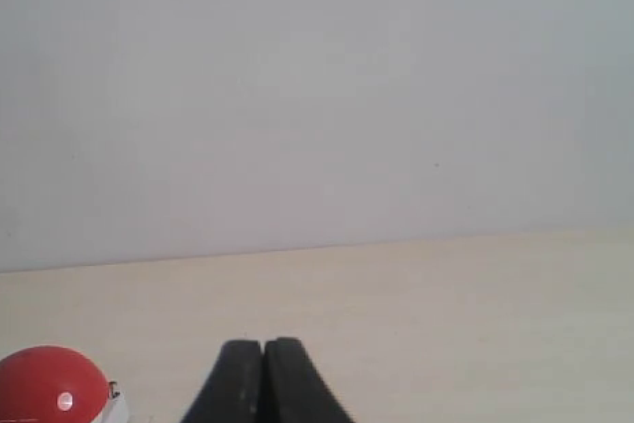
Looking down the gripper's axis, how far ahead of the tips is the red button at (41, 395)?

24.6 cm

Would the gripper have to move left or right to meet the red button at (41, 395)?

Left

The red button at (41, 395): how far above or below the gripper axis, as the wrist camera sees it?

Down 18.1 cm

